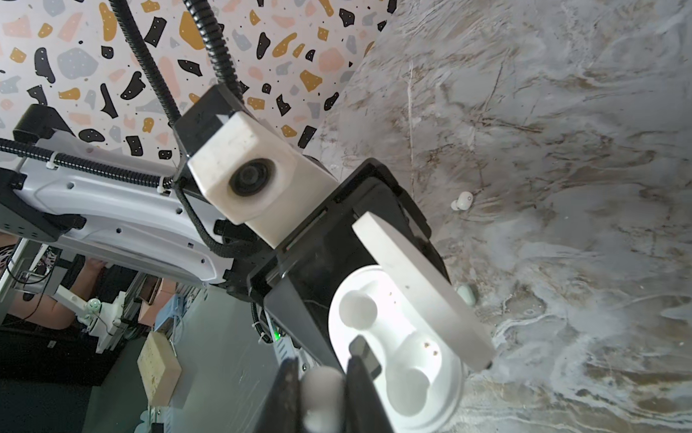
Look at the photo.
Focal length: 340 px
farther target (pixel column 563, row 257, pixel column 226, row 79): pixel column 563, row 257
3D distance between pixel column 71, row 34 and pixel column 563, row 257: 788 millimeters
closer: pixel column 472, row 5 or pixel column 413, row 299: pixel column 413, row 299
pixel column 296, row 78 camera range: 741 millimeters
